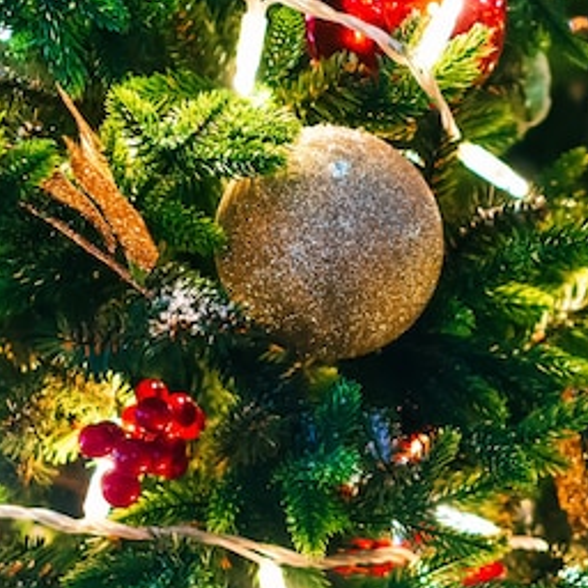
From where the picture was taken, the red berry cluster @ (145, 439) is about 519 millimetres away.
